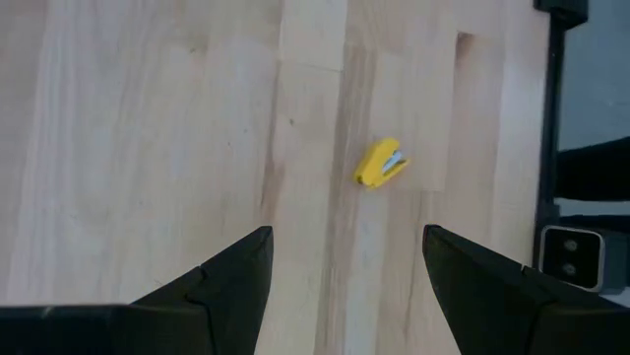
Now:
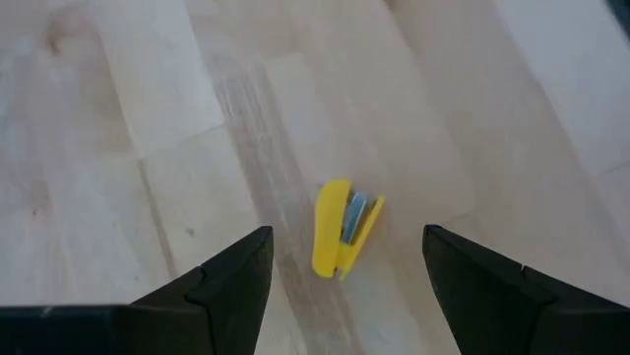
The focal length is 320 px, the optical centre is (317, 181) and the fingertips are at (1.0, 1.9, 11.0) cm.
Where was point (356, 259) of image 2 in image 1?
[382, 184]
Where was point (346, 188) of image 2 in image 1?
[396, 146]
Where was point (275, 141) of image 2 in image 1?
[363, 98]
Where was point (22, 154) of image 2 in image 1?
[197, 5]
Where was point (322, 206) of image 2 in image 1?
[380, 148]
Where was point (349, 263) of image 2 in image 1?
[378, 184]
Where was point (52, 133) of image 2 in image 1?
[226, 4]
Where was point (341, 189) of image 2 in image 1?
[392, 145]
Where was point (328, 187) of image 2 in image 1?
[388, 140]
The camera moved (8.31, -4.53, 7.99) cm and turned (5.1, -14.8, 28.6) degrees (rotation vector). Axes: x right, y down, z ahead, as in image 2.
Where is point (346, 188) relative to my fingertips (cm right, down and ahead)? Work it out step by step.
In image 1: (396, 146)
Lens distortion: small
With the camera's turn undone = (396, 146) rotated by (-5.1, 14.8, -28.6) degrees = (464, 114)
Parallax in x = 464 - 346 = 118 px
Pixels from centre = 464 - 317 = 147 px
Depth = (focal length × move right - pixels from centre × move ahead) / parallax = (320 × 8.31 - 147 × 7.99) / 118 = (2659.2 - 1174.53) / 118 = 1484.67 / 118 = 12.6 cm
Right of the camera = (x - centre x) × depth / focal length = (346 - 317) × 12.6 / 320 = 1.1 cm
Down from the camera = (y - centre y) × depth / focal length = (188 - 181) × 12.6 / 320 = 0.3 cm
From the fingertips = (right, down, depth) - fingertips = (1.1, 0.3, 12.6) - (1.0, 1.9, 11.0) = (0.1, -1.6, 1.6) cm
Would closing now pinch that exact spot? no
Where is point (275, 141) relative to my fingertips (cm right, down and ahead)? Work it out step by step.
In image 1: (363, 98)
Lens distortion: small
With the camera's turn undone = (363, 98) rotated by (-5.1, 14.8, -28.6) degrees = (405, 90)
Parallax in x = 405 - 275 = 130 px
Pixels from centre = 405 - 317 = 88 px
Depth = (focal length × move right - pixels from centre × move ahead) / parallax = (320 × 8.31 - 88 × 7.99) / 130 = (2659.2 - 703.12) / 130 = 1956.08 / 130 = 15.0 cm
Right of the camera = (x - centre x) × depth / focal length = (275 - 317) × 15.0 / 320 = -2.0 cm
Down from the camera = (y - centre y) × depth / focal length = (141 - 181) × 15.0 / 320 = -1.9 cm
From the fingertips = (right, down, depth) - fingertips = (-2.0, -1.9, 15.0) - (1.0, 1.9, 11.0) = (-3.0, -3.8, 4.0) cm
Would closing now pinch that exact spot? no
